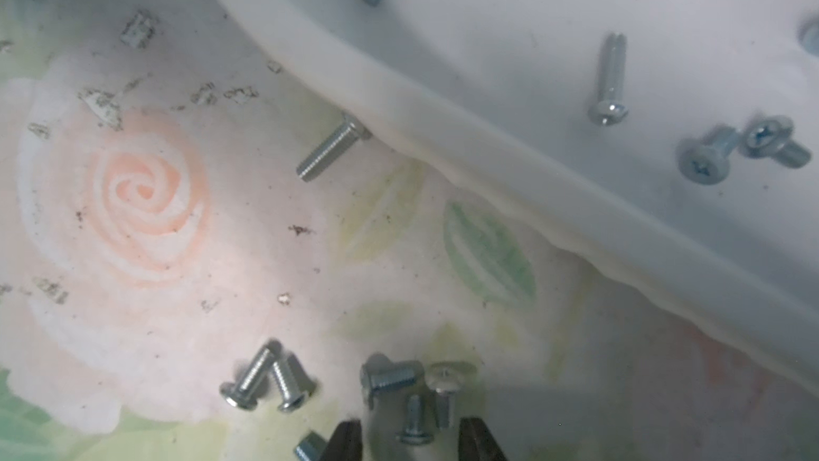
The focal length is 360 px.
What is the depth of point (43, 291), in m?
0.11
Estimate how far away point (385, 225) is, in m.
0.11
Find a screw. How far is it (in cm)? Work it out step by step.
Position in the image: (704, 163)
Opposite edges: (685, 177), (739, 142)
Apparent size = √((739 − 685)² + (177 − 142)²) = 64 px
Real size ≈ 1.9 cm
Depth = focal length × real size ÷ apparent size = 360 × 1.9 ÷ 64 = 10.7 cm
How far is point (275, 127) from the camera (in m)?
0.11
